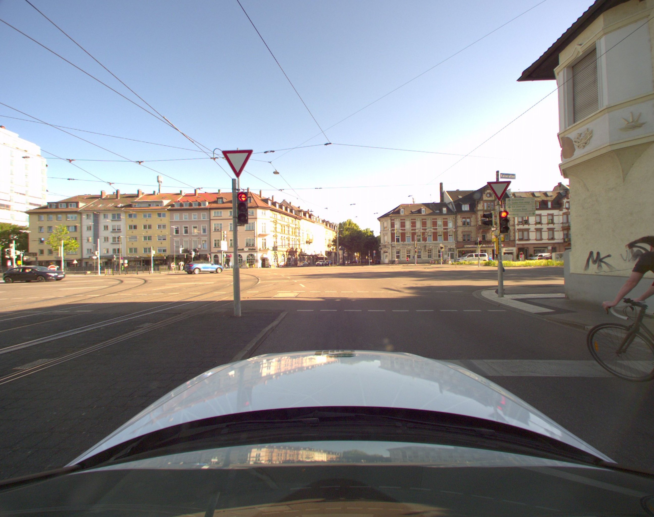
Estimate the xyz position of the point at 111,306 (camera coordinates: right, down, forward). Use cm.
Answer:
(-718, 159, 800)

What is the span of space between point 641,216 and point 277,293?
422 inches

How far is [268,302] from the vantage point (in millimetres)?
8184

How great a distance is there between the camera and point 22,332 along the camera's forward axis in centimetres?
508

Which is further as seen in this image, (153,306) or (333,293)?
(333,293)

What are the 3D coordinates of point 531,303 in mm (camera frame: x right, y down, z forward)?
(6147, 1398, 7519)

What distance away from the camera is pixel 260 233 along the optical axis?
191 feet

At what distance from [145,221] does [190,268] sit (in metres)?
43.7

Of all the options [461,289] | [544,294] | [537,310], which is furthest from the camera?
[461,289]

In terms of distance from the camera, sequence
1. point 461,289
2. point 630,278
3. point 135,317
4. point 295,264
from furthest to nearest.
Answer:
point 295,264
point 461,289
point 135,317
point 630,278

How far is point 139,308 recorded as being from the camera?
7534 millimetres

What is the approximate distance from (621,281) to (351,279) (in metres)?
14.0

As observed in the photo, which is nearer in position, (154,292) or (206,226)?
(154,292)

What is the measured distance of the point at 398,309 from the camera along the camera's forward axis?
721cm

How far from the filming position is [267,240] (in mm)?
59214

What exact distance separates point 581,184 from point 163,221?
70133 mm

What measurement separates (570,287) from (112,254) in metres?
78.5

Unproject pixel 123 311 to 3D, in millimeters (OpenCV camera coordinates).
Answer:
(-6076, 1556, 7129)

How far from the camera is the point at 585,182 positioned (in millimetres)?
6981

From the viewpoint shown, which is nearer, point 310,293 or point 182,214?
point 310,293

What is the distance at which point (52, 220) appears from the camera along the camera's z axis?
59012 millimetres

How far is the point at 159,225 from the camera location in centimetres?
5859

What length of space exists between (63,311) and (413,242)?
5680 centimetres
